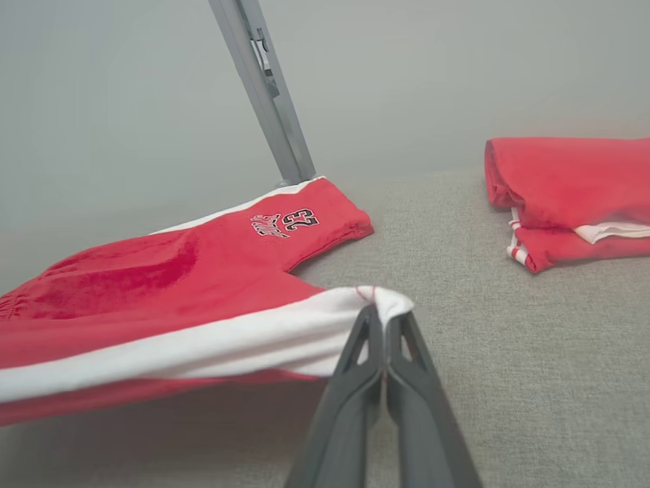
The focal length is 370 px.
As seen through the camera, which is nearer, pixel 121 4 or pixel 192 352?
pixel 192 352

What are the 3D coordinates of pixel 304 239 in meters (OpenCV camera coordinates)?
(-0.018, -0.003, 0.330)

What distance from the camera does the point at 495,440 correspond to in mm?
164

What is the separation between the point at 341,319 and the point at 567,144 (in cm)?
31.8

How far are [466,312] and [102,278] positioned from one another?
0.275 metres

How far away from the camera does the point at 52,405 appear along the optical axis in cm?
13.6

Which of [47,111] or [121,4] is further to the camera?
[47,111]

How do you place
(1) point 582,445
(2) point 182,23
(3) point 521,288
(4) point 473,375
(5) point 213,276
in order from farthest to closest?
(2) point 182,23 > (5) point 213,276 > (3) point 521,288 > (4) point 473,375 > (1) point 582,445

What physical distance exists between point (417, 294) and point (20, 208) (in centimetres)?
117.8

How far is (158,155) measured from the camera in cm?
85.9

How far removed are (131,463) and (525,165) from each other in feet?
1.178

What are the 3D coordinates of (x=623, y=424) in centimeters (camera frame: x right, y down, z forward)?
(14.3, 8.6, 15.1)

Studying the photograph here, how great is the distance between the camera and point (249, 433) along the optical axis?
20.8cm

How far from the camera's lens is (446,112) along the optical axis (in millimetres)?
638

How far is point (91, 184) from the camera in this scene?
37.51 inches

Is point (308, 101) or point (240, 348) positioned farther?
point (308, 101)

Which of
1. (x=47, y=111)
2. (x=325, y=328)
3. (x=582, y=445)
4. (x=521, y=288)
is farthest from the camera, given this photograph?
(x=47, y=111)

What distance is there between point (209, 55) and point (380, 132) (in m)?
0.321

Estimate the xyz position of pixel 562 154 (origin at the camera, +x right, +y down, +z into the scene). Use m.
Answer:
(0.205, -0.079, 0.306)

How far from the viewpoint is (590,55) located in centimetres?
51.8

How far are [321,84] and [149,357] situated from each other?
644 millimetres

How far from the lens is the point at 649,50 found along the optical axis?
48.7cm

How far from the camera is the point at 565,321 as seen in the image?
20.5 cm
